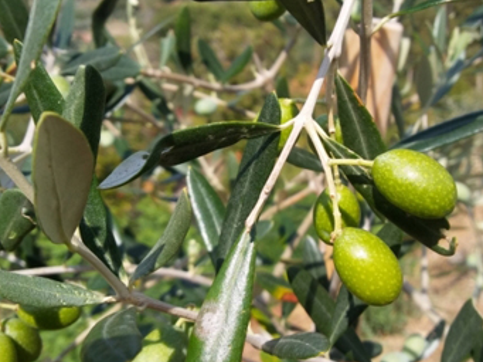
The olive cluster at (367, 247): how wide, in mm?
Something like 38 mm.
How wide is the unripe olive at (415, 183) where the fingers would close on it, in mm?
Somewhere near 14 mm.
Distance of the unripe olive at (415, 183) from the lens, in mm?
166 mm.
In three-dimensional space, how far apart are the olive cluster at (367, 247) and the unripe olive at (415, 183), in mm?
Straight line: 21 mm.
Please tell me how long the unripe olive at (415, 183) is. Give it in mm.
22 mm end to end.
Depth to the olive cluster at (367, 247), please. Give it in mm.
176 mm or so.
